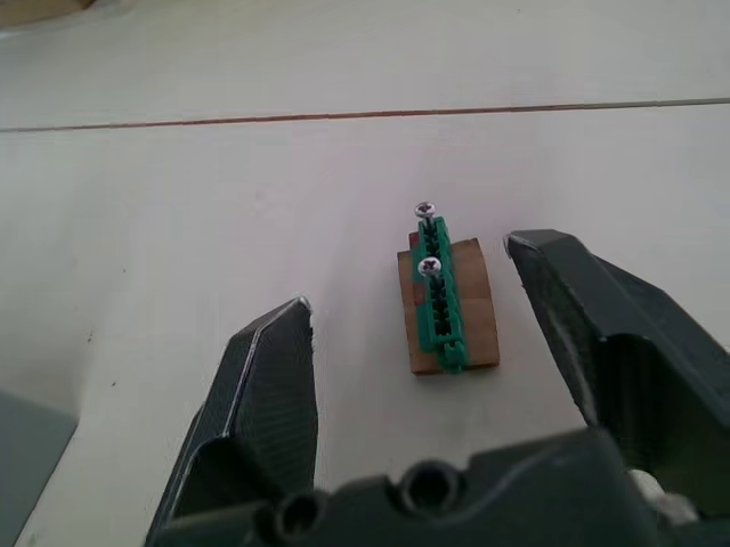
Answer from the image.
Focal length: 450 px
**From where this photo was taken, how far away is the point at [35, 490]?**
133 mm

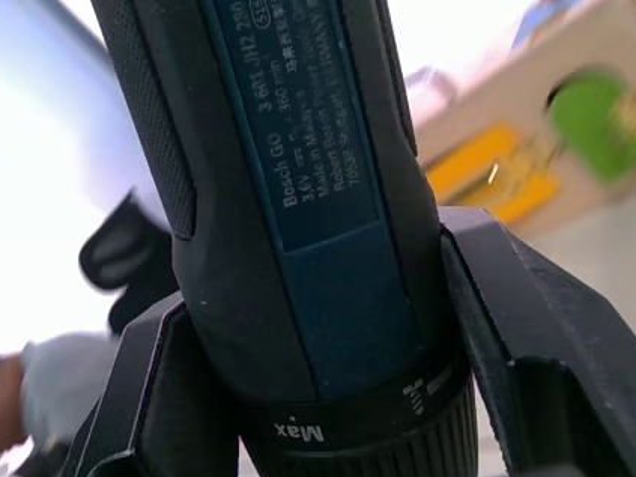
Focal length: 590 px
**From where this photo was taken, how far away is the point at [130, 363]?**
71 mm

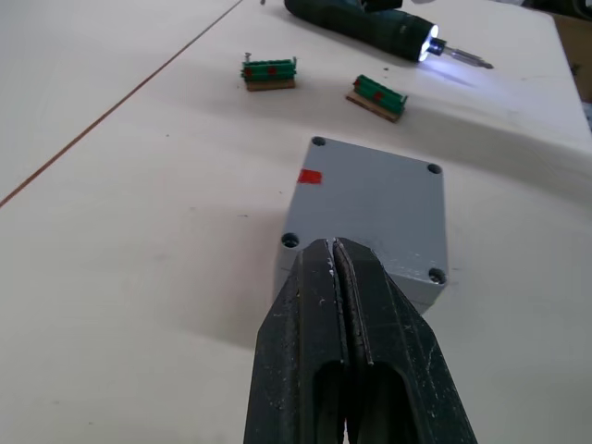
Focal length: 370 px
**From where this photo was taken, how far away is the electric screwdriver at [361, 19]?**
367 mm

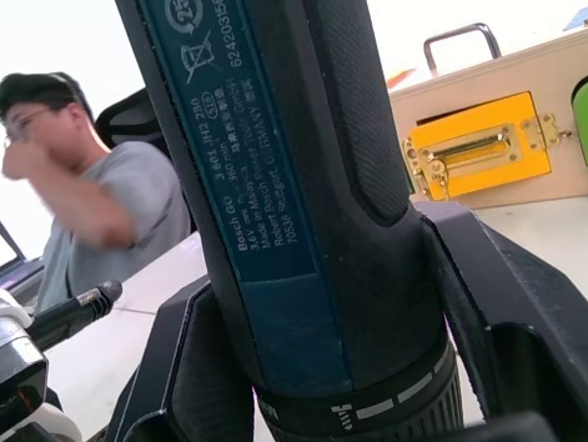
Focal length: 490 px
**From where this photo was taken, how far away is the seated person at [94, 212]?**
876 mm

